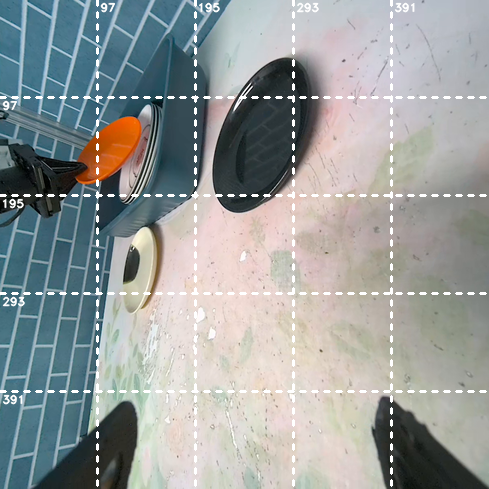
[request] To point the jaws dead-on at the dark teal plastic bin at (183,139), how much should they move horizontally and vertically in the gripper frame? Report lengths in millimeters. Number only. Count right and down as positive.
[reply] (-88, -50)
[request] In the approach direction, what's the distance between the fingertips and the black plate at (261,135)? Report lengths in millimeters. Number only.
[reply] 261
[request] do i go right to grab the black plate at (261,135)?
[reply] yep
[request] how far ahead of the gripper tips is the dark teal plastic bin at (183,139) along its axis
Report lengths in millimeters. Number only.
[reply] 350
